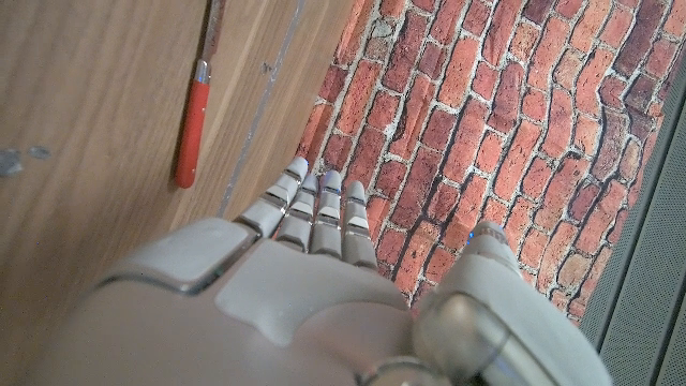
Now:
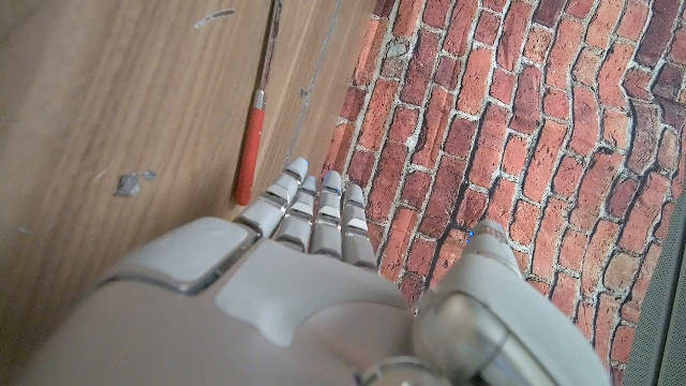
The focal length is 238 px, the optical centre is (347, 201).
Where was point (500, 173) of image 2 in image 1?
[473, 169]
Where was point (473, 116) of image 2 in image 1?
[453, 109]
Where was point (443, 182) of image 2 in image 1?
[417, 174]
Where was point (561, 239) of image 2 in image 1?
[523, 238]
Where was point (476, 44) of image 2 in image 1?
[463, 33]
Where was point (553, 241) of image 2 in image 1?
[516, 239]
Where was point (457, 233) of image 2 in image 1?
[427, 225]
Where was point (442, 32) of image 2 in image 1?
[430, 16]
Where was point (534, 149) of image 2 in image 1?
[508, 148]
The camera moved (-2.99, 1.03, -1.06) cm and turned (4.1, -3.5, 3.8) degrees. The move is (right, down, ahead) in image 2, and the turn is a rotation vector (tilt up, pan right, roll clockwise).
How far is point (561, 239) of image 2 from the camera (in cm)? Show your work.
In image 1: (523, 238)
Lens distortion: small
Corrected for the turn = (523, 238) rotated by (-4.1, 3.5, -3.8) degrees = (552, 245)
Disparity in x = 552 - 561 = -9 px, too small to triangulate
Depth by eye: about 56.9 cm
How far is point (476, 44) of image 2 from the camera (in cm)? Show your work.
In image 1: (463, 33)
Lens distortion: small, but non-square pixels can throw off triangulation
Depth by eye: about 60.5 cm
